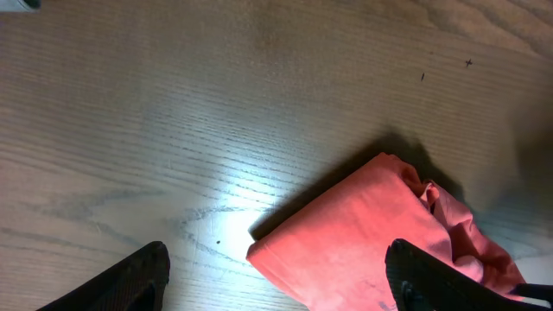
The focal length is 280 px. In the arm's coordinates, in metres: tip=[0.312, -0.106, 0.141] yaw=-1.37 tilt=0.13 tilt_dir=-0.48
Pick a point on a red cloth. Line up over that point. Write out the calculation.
Red cloth: pixel (320, 256)
Going straight down, the gripper lands at: (262, 132)
Error right in the image: about 0.049 m
Error up in the image: about -0.106 m
Image right, in the arm's axes = (cos(yaw), sin(yaw)) = (cos(-1.37), sin(-1.37)) = (0.199, -0.980)
Image up, in the arm's axes = (-sin(yaw), cos(yaw)) = (0.980, 0.199)
Move = error right * image right + error up * image up = 0.049 * (0.199, -0.980) + (-0.106) * (0.980, 0.199) = (-0.094, -0.069) m
Goal = tip + move = (0.312, -0.106) + (-0.094, -0.069) = (0.218, -0.175) m
Distance to move = sqrt((-0.094)^2 + (-0.069)^2) = 0.117 m
Lined up before moving (within 0.02 m)? 0.117 >= 0.02, so no
